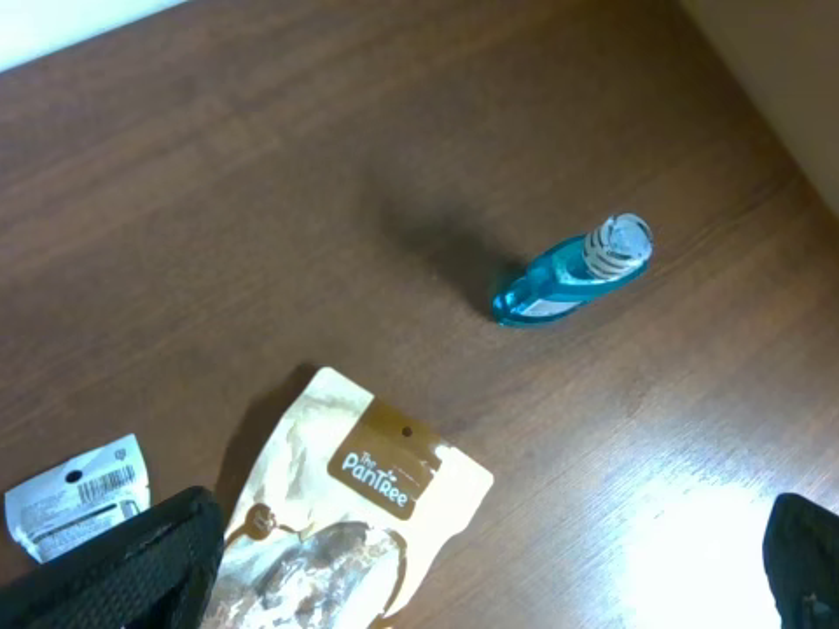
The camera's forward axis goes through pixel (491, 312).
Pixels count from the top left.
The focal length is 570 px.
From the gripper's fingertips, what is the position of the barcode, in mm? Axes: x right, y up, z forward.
(-248, -76, 282)
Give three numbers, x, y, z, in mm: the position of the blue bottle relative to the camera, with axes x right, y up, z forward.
(60, 30, 329)
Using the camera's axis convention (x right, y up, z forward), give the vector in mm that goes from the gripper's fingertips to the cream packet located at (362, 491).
(-88, -87, 292)
